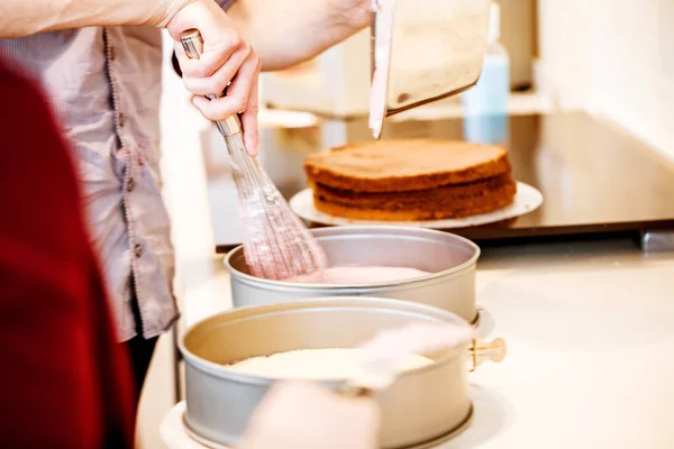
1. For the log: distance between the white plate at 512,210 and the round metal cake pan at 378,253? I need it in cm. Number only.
26.4
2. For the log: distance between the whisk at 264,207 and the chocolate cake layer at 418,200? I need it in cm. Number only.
32.5
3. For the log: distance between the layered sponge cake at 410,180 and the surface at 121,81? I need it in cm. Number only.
37.5
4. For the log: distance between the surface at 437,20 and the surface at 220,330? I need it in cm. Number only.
35.6
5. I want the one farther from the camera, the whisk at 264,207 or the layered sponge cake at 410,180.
layered sponge cake
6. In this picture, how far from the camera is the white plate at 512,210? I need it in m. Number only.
1.742
